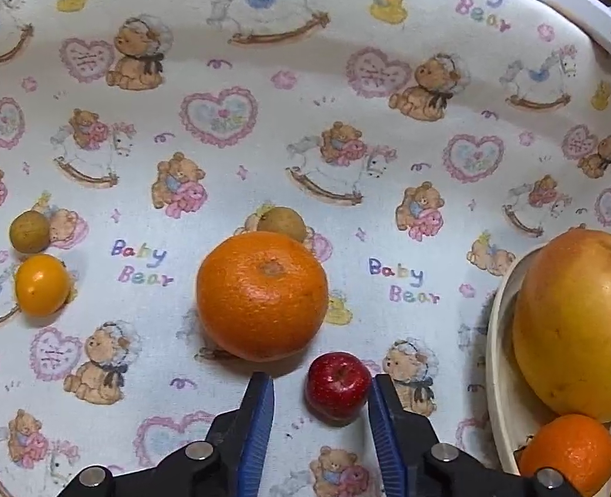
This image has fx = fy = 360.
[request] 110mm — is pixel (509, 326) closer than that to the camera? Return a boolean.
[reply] False
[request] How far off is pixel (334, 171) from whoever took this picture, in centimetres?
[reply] 18.1cm
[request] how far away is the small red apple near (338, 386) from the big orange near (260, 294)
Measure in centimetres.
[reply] 4.4cm
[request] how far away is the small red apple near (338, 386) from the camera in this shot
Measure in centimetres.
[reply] 12.3cm
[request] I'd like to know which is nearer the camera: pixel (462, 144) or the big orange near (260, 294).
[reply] The big orange near (260, 294)
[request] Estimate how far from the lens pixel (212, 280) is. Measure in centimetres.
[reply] 12.3cm
